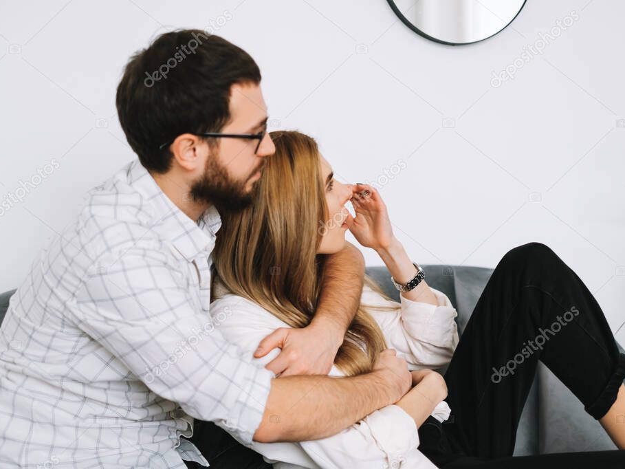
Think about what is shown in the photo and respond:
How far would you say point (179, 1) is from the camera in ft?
6.35

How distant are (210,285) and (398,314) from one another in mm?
516

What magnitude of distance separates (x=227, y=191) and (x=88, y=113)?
0.85 meters

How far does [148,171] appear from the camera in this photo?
124 cm

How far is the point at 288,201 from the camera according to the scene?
1.40 m

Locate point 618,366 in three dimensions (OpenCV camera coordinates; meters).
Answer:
(0.66, 0.28, 1.39)

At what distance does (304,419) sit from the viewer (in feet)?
3.62

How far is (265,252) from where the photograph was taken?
1.44 m

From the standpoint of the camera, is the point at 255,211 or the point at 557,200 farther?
the point at 557,200

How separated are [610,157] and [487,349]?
113cm

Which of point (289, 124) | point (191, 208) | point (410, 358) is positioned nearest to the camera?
point (191, 208)

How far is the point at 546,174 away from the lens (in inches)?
88.2

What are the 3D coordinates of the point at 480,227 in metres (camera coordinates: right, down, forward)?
(0.58, -0.03, 2.24)

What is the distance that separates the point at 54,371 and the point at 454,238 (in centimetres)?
145

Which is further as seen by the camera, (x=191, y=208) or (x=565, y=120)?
(x=565, y=120)

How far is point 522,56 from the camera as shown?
215cm

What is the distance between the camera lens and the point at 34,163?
1877mm

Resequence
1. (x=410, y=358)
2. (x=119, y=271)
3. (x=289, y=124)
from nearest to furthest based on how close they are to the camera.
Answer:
1. (x=119, y=271)
2. (x=410, y=358)
3. (x=289, y=124)

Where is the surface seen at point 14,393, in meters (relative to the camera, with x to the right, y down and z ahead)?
(-0.54, 0.29, 1.19)

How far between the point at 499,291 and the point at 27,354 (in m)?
1.00

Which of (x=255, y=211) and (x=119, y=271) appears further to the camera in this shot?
(x=255, y=211)

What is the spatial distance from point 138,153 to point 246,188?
0.21 m

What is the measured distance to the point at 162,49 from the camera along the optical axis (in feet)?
3.88
